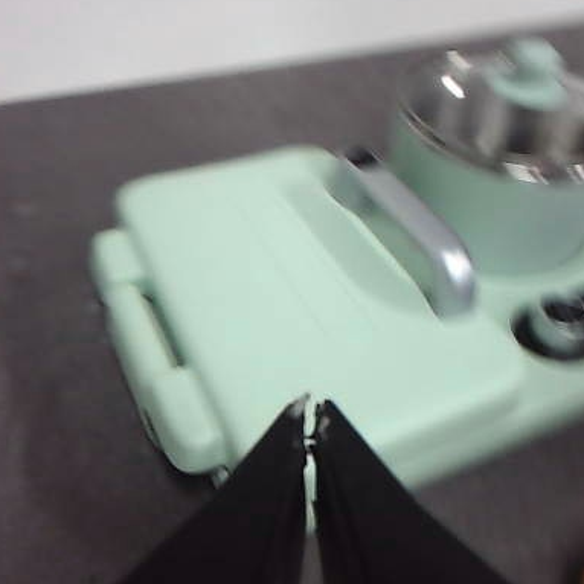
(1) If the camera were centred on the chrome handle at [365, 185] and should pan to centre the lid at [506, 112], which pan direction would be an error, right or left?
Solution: left
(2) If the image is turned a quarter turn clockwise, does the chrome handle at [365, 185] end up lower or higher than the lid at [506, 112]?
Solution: higher
